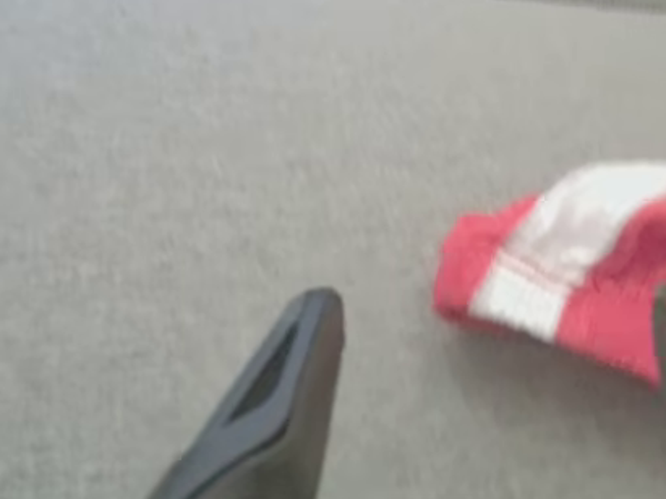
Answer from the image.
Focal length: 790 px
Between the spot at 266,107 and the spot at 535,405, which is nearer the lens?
the spot at 535,405

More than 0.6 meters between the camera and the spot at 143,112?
no

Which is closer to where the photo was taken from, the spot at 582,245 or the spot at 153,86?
the spot at 582,245

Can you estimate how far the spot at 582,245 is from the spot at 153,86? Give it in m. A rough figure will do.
~0.16 meters

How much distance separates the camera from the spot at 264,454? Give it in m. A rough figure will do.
~0.08 meters

